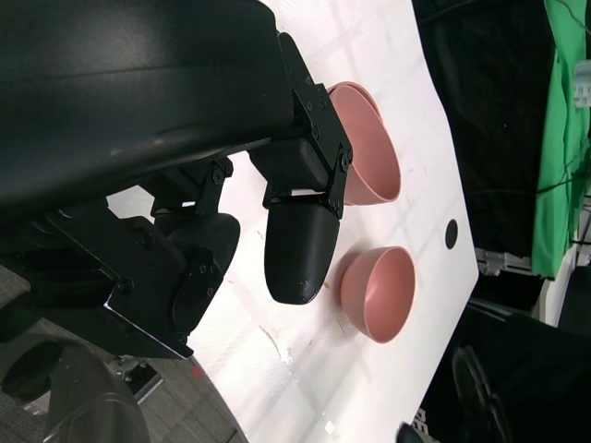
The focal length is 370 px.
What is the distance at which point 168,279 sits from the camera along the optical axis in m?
0.09

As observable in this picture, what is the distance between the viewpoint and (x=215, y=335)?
0.33 m

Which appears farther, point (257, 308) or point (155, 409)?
point (155, 409)

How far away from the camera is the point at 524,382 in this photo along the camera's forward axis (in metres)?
0.85

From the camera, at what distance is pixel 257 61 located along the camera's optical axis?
83 mm

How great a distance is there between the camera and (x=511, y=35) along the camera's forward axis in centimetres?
75.1

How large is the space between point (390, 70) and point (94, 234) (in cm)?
50.5

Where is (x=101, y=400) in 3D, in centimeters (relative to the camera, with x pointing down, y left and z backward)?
(22.0, 24.5, -44.5)

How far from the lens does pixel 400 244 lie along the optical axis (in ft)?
1.83

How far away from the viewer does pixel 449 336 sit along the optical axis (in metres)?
0.74

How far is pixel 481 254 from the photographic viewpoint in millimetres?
1166

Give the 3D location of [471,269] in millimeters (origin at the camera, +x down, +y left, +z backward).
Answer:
(107, -376, -803)

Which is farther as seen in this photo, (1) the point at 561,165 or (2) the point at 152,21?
(1) the point at 561,165

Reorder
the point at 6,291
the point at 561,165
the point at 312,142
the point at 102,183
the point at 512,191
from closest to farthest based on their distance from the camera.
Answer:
1. the point at 102,183
2. the point at 312,142
3. the point at 6,291
4. the point at 561,165
5. the point at 512,191

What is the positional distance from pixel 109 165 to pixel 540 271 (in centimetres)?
124.4

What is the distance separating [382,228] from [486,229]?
0.73m

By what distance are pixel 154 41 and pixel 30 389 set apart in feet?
2.08

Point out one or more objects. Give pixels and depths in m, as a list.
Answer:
- single bowl (377,293): 0.506 m
